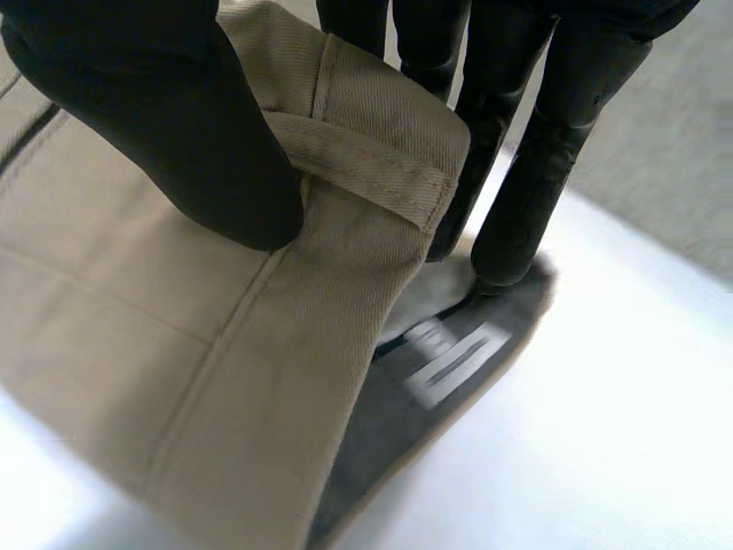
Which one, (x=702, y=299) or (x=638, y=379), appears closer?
(x=638, y=379)

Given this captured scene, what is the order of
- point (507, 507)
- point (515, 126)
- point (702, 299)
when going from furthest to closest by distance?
point (515, 126) → point (702, 299) → point (507, 507)

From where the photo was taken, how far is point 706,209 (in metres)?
0.535

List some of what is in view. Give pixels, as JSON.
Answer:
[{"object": "waistband", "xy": [378, 182]}, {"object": "label", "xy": [454, 362]}]

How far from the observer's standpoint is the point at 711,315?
44.2cm

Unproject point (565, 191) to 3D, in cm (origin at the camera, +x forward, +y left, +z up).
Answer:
(58.9, -26.6, 10.4)

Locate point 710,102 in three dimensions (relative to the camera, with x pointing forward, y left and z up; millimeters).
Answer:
(502, -391, 189)

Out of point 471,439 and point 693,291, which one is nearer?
point 471,439

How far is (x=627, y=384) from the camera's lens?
0.284 meters

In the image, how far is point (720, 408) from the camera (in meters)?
0.307

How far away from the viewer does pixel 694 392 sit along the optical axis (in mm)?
310

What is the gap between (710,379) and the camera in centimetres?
33.3

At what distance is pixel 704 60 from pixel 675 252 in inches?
8.72

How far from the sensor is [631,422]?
0.254 meters

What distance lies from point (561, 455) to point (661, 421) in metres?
0.100

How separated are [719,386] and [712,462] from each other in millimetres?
101

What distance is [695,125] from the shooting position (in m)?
0.515

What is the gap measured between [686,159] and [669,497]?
457 millimetres
